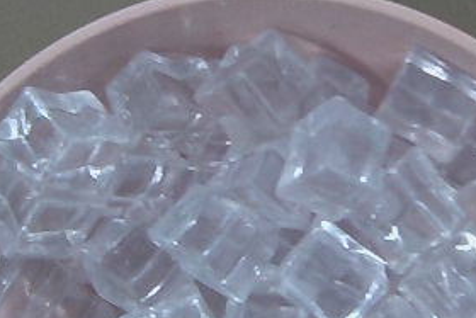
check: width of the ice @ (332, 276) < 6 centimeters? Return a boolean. true
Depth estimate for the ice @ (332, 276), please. The ice @ (332, 276) sits about 21.7 centimeters away.
